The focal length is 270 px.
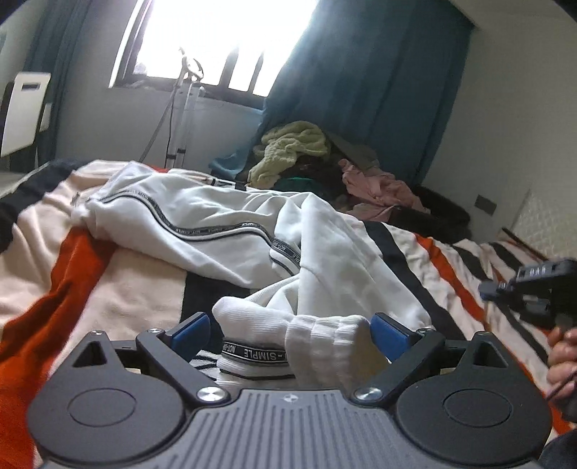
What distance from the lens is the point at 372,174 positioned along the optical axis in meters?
1.51

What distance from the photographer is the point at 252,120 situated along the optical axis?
1578 mm

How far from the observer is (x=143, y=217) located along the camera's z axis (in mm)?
347

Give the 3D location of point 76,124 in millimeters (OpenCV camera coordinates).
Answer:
(-1454, -857, 1226)

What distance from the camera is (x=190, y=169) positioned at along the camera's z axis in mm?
1578

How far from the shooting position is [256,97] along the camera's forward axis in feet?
5.23

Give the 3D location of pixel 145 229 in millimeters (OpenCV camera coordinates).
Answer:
(-206, -30, 338)

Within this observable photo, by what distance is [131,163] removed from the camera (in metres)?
0.49

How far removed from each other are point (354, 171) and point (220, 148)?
846 mm

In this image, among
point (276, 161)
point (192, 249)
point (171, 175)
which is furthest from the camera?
point (276, 161)

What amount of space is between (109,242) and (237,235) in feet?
0.66

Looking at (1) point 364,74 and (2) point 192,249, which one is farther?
(1) point 364,74

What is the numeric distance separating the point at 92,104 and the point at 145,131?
1.590 ft

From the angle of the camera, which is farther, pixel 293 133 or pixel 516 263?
pixel 293 133

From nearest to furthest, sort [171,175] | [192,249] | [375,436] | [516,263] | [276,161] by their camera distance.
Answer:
[375,436] < [192,249] < [171,175] < [516,263] < [276,161]

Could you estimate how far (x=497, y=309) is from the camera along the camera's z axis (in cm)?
58.0

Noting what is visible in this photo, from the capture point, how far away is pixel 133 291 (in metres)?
0.28

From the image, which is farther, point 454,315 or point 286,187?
point 286,187

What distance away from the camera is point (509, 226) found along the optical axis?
1260 millimetres

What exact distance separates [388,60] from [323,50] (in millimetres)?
507

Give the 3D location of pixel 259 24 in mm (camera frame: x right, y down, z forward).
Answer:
(-226, -1570, 1363)

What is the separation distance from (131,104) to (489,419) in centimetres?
194.1

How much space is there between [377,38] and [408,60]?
0.30m
